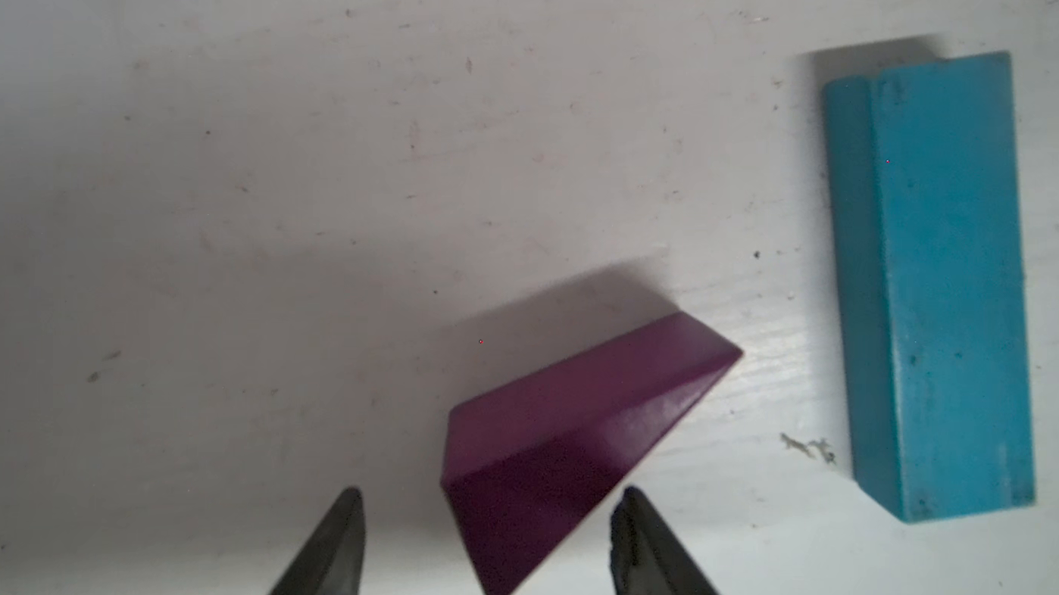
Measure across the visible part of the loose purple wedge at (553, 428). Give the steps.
Real size ≈ 5.9 cm
Endpoints: (457, 527), (661, 318)
Apparent size = √((661 − 457)² + (527 − 318)²) = 292 px
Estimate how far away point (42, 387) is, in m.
0.12
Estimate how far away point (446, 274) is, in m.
0.12
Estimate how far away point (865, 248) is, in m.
0.11
